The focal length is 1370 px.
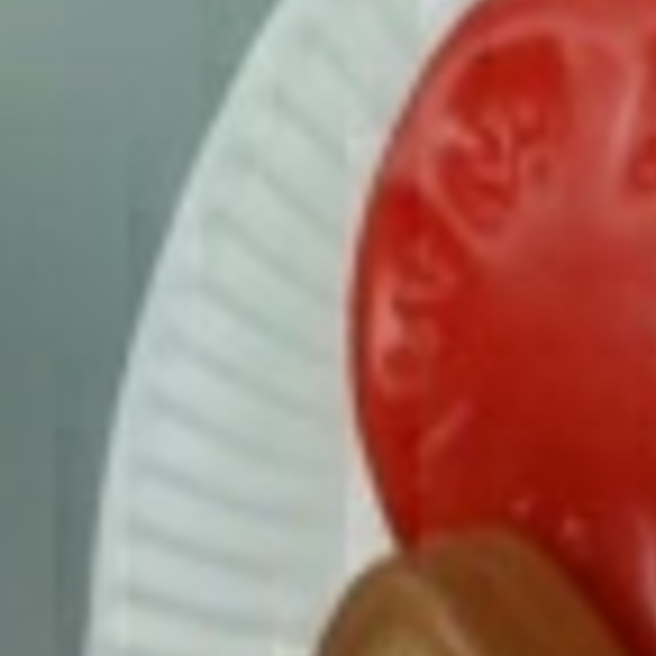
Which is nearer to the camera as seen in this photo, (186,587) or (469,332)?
(469,332)

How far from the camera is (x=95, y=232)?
0.782 ft

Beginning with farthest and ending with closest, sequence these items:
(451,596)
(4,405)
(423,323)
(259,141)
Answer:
(4,405)
(259,141)
(423,323)
(451,596)

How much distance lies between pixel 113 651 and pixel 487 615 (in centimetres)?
9.8

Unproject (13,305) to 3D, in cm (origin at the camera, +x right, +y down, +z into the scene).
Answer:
(-5.9, -0.4, 26.2)

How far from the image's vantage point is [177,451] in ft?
0.60

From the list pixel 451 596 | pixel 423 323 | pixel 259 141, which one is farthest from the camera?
pixel 259 141

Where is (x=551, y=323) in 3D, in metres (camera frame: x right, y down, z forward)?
(0.019, 0.000, 0.115)

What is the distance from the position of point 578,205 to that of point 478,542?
2.9 cm

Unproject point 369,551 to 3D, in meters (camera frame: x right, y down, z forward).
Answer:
(0.005, 0.028, 0.171)

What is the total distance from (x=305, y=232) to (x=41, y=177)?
0.339 feet

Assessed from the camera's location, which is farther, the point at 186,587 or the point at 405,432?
the point at 186,587

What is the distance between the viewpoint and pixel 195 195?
0.575ft

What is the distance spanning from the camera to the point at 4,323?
0.868ft

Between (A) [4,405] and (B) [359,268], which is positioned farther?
(A) [4,405]

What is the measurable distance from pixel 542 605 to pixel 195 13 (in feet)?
0.45

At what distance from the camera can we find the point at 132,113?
23.0cm

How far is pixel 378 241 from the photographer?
0.13 m

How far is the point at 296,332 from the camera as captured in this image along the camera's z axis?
170mm

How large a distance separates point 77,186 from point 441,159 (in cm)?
13.0

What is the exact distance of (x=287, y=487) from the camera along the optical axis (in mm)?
175

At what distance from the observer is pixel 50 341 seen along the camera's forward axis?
0.820 feet
